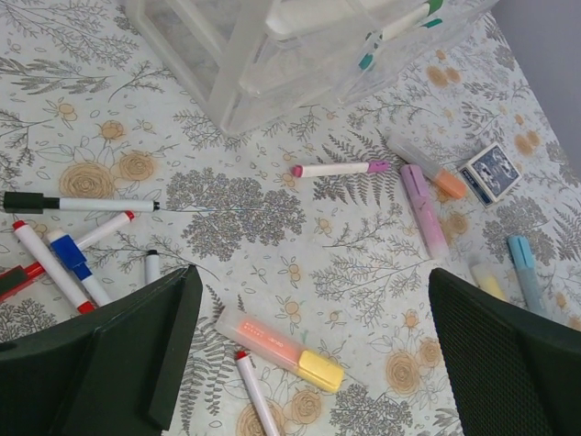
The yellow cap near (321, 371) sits 324 mm from the camera.
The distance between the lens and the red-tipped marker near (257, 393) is 307 mm.
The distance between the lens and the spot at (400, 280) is 413 mm.
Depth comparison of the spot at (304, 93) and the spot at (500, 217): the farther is the spot at (500, 217).
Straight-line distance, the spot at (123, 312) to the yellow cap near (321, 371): 257 mm.
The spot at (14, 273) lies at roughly 275 mm from the camera.
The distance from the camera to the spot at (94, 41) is 380 mm.
